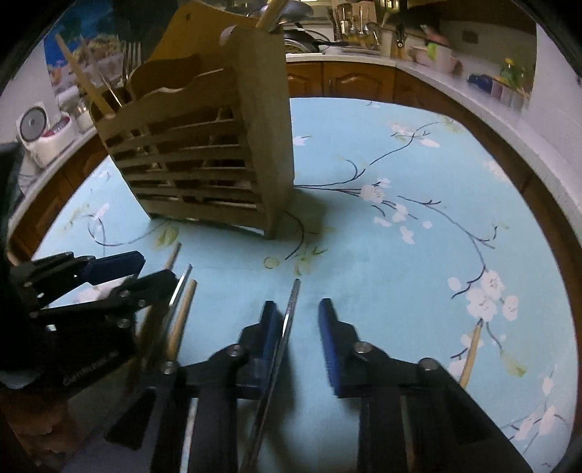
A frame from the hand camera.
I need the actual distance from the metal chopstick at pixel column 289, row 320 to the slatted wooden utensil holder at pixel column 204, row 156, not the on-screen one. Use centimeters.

~10.7 cm.

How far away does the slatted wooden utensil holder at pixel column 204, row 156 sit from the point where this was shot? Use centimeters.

~11.6 cm.

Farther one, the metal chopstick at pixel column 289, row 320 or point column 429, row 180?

Point column 429, row 180.

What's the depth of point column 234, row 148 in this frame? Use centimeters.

~10.7 cm.

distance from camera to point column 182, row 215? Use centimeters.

~17.2 cm.

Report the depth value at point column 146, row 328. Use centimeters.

~12.2 cm.

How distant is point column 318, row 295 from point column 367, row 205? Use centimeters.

~8.7 cm.

